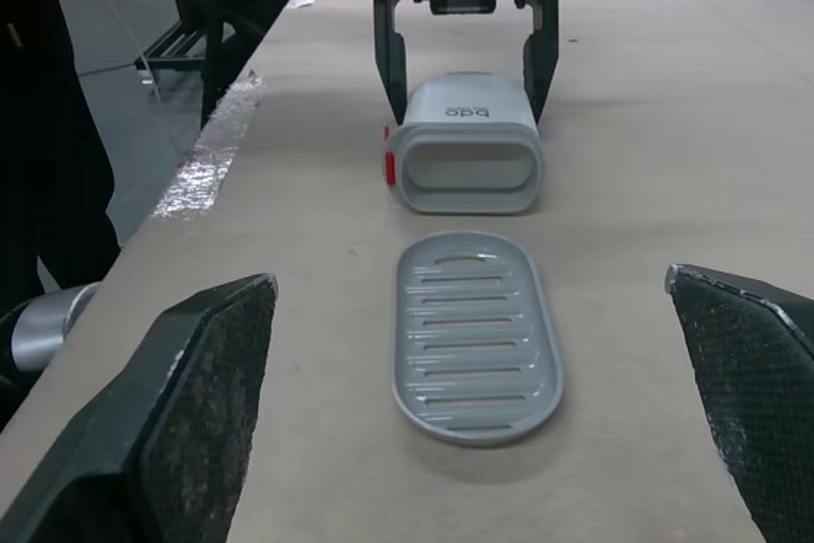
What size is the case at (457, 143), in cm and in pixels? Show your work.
Real size ~ 6.6 cm
Endpoints: (385, 143), (540, 143)
Size in the image = 540 - 385 = 155 px
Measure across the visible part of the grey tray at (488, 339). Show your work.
Real size ~ 5.6 cm
Endpoints: (393, 339), (555, 339)
Size in the image = 555 - 393 = 162 px
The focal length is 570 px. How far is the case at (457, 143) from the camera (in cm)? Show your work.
Depth = focal length * real size / size in the image = 570 * 6.6 / 155 = 24.3 cm
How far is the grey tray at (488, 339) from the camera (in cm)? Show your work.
Depth = focal length * real size / size in the image = 570 * 5.6 / 162 = 19.7 cm
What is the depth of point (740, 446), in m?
0.079
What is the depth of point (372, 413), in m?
0.177
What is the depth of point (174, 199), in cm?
27.8
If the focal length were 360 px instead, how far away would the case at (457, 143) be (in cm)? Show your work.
Depth = focal length * real size / size in the image = 360 * 6.6 / 155 = 15.3 cm
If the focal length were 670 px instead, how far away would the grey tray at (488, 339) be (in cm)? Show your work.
Depth = focal length * real size / size in the image = 670 * 5.6 / 162 = 23.2 cm
